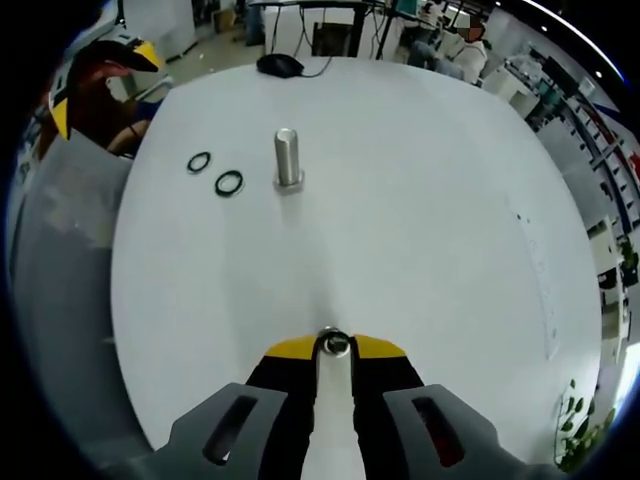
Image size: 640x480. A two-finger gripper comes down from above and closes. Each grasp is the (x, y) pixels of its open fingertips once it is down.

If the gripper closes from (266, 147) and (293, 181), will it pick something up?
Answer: Yes

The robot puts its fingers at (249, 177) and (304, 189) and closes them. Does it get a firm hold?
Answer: No

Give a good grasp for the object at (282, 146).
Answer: [[262, 175], [313, 147]]

